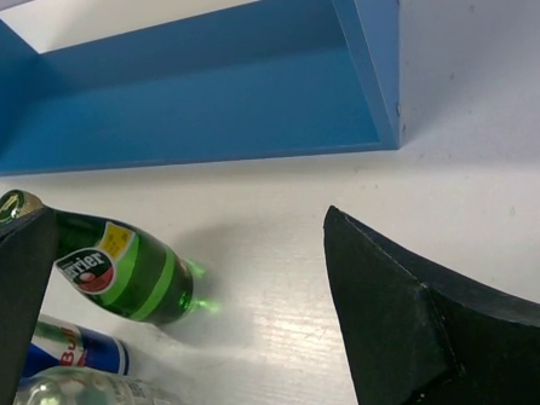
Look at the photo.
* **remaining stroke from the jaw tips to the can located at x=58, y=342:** 4 centimetres.
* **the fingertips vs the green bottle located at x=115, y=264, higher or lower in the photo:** Higher.
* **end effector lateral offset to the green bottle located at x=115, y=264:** 6 centimetres left.
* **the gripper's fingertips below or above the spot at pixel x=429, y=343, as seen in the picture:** Above.
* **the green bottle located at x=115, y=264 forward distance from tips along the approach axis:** 8 centimetres.
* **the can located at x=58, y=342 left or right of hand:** Left.
